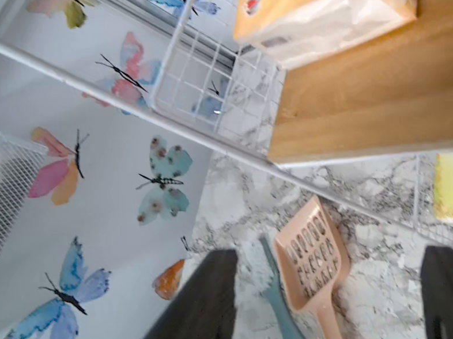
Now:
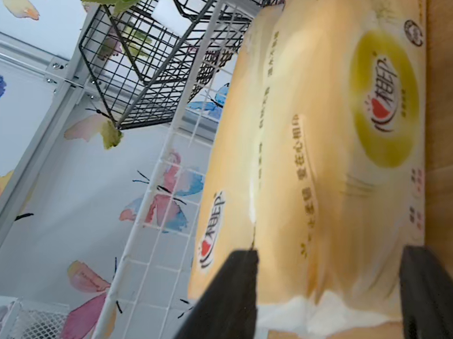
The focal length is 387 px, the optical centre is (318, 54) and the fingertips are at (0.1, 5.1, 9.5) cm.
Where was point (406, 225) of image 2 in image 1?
out of view
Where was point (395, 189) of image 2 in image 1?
out of view
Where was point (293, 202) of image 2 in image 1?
out of view
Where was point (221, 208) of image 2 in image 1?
out of view
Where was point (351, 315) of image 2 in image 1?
[376, 3]
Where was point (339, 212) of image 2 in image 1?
out of view
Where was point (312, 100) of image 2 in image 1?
out of view
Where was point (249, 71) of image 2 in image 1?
out of view
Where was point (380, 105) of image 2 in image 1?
out of view
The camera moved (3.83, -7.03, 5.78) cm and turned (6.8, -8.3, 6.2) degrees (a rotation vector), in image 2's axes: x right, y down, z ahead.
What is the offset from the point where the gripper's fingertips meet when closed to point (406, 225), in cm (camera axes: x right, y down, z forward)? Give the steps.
Same point in image 1: out of view, so can't triangulate
Depth by eye ≈ 12.0 cm
Right of the camera ≈ 2.7 cm
Down from the camera ≈ 5.0 cm
From the fingertips = (right, down, depth) − fingertips = (2.7, 5.0, 12.0) − (0.1, 5.1, 9.5) = (2.6, -0.1, 2.5) cm
Would the fingertips close on that exact spot? no
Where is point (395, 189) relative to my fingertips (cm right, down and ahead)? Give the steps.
Same point in image 1: out of view, so can't triangulate
Depth by eye ≈ 12.2 cm
Right of the camera ≈ 2.4 cm
Down from the camera ≈ 4.0 cm
From the fingertips = (right, down, depth) − fingertips = (2.4, 4.0, 12.2) − (0.1, 5.1, 9.5) = (2.3, -1.1, 2.7) cm
Would the fingertips close on that exact spot? no
